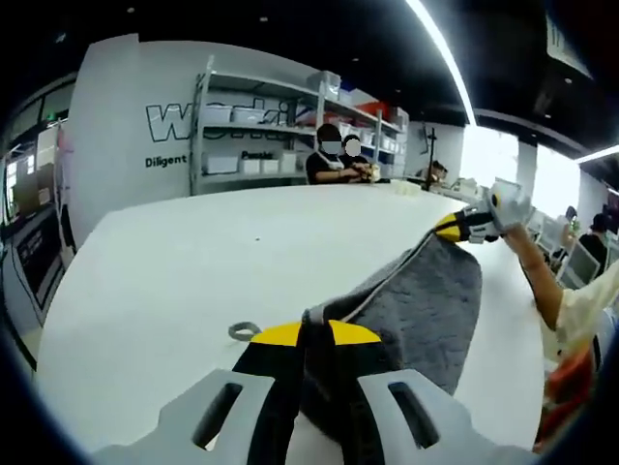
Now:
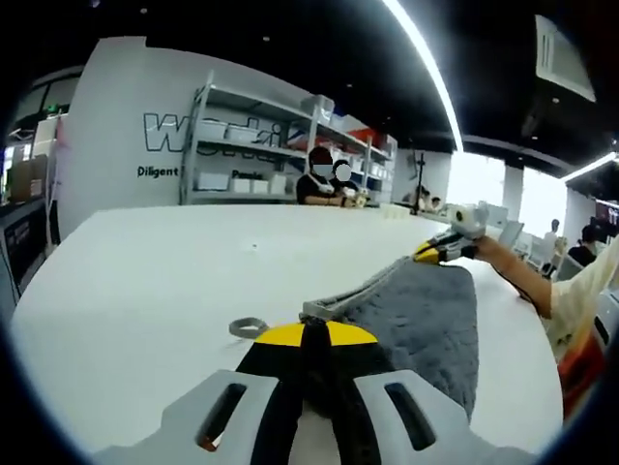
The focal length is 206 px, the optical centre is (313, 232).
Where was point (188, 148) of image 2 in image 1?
[194, 134]
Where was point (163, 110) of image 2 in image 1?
[166, 101]
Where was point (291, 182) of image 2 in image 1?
[301, 160]
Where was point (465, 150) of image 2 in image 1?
[478, 124]
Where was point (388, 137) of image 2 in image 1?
[398, 109]
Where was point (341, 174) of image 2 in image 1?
[351, 150]
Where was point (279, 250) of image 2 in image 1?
[281, 242]
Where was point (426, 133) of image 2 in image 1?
[437, 106]
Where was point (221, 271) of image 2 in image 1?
[225, 270]
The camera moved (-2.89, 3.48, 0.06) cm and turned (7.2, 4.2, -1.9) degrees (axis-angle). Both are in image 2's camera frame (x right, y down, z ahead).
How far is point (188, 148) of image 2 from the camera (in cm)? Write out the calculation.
Same point in image 1: (194, 134)
Lens distortion: too large to triangulate
Depth ≈ 194.2 cm
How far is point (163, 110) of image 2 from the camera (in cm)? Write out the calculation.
Same point in image 1: (166, 101)
Lens distortion: too large to triangulate
Depth ≈ 158.0 cm
